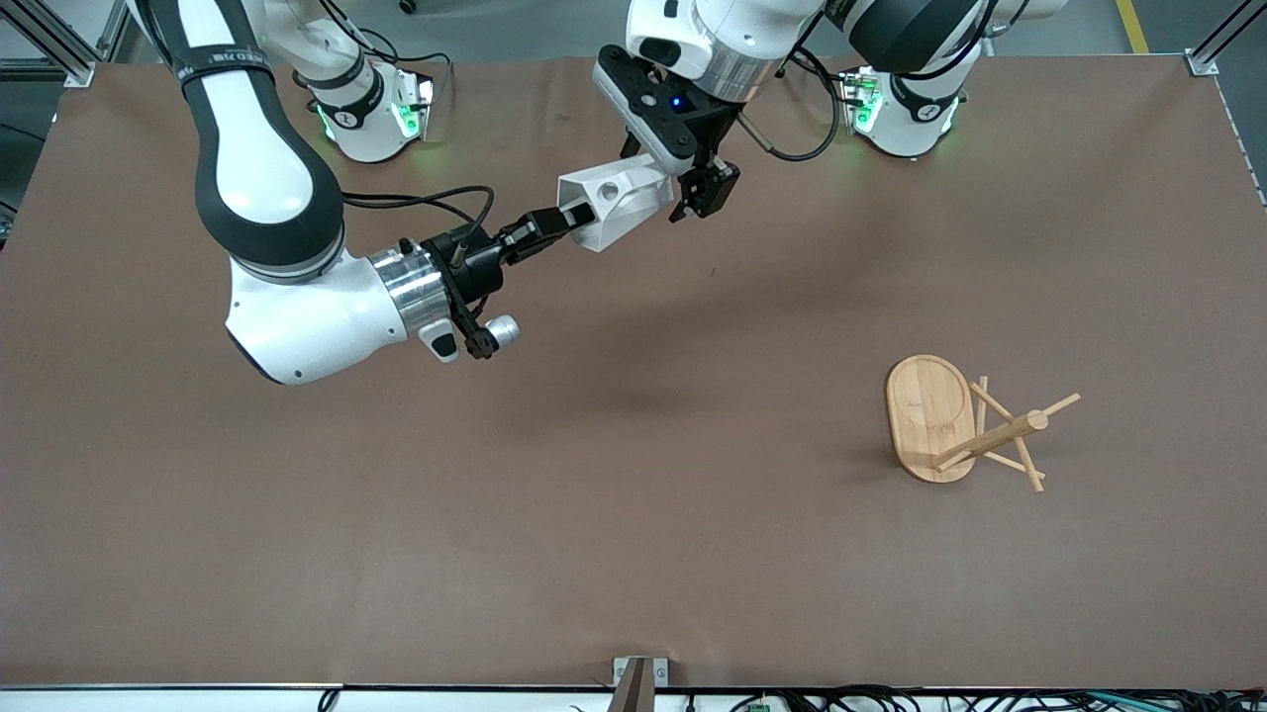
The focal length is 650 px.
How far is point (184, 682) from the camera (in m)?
0.970
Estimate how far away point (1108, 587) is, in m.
0.995
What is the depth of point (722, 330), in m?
1.161
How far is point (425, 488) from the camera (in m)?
1.075
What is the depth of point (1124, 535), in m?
1.023
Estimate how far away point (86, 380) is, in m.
1.151
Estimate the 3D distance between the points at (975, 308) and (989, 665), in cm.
59.2
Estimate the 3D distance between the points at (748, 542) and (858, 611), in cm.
19.1
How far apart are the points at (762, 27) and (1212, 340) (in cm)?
116.2
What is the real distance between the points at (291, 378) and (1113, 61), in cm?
166.7
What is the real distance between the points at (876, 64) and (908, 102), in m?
0.761
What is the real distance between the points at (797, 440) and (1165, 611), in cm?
59.5
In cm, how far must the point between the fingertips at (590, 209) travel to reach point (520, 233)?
11.1
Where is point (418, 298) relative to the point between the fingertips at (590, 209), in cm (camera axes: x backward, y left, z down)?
11.9, 15.1, 11.0
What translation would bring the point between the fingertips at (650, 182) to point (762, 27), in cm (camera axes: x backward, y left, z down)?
24.1, -7.5, -4.8
